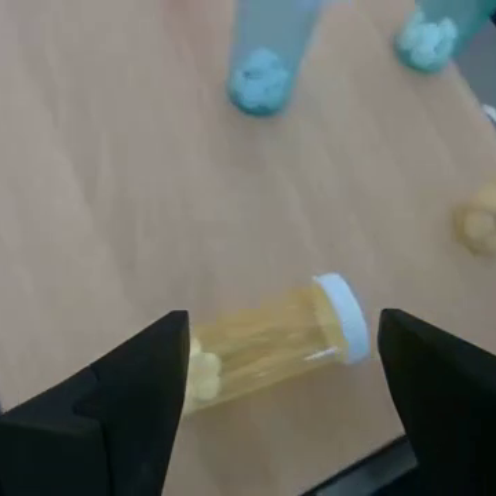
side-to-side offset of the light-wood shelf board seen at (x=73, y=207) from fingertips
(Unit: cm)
6.6 left
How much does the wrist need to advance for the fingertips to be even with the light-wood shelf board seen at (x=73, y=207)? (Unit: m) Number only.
0.046
